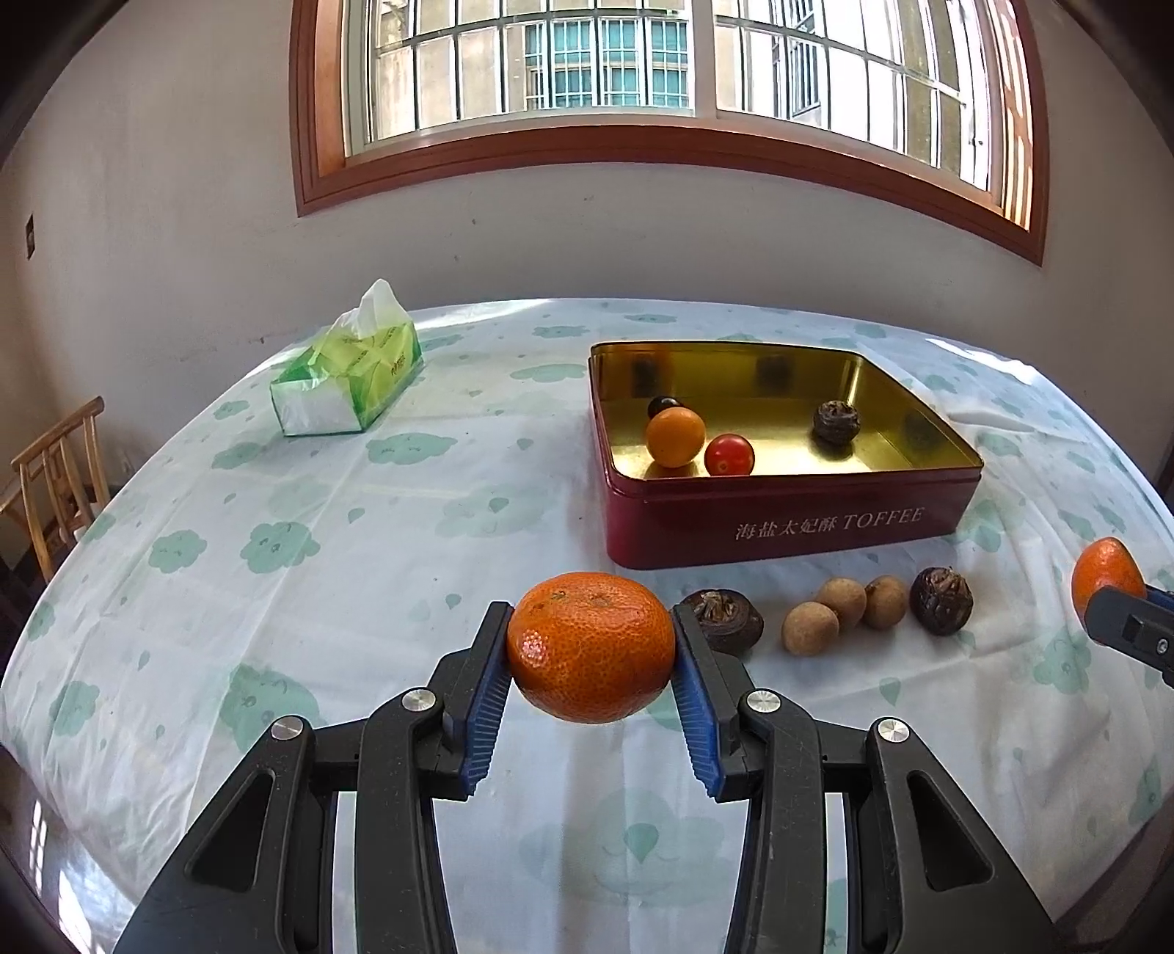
Q1. Width of the small orange fruit at <676, 437> please. Give it in cm. No need to be exact.
A1. 4 cm

Q2. How far into the scene is the dark wrinkled fruit at <835, 423>, counting from the camera?
[a] 14 cm
[b] 62 cm
[c] 29 cm
A2. [c] 29 cm

Q3. At what distance from the camera does the small orange fruit at <676, 437> appear?
[a] 40 cm
[b] 26 cm
[c] 62 cm
A3. [b] 26 cm

Q4. If you measured from the camera, would the green tissue pack or the mandarin be closer?
[a] the mandarin
[b] the green tissue pack
A4. [a] the mandarin

Q5. Which one is less deep in the scene, the red toffee tin or the red tomato?
[a] the red tomato
[b] the red toffee tin
A5. [b] the red toffee tin

